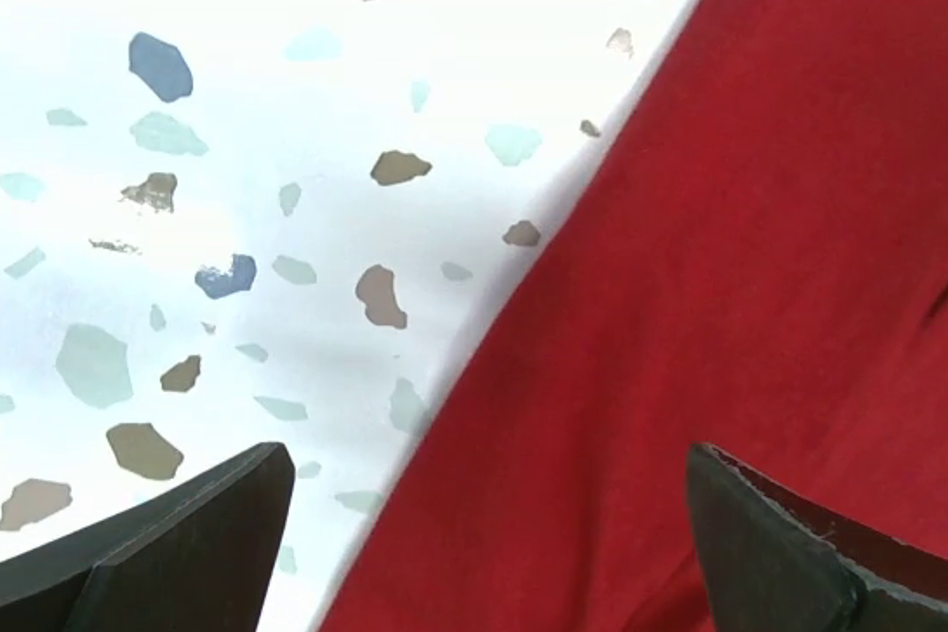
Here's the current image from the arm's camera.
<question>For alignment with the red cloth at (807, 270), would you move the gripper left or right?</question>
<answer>Right.</answer>
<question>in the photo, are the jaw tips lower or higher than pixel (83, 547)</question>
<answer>Higher.</answer>
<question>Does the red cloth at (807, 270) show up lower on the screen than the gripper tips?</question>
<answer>No.</answer>
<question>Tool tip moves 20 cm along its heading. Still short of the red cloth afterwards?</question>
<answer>No.</answer>
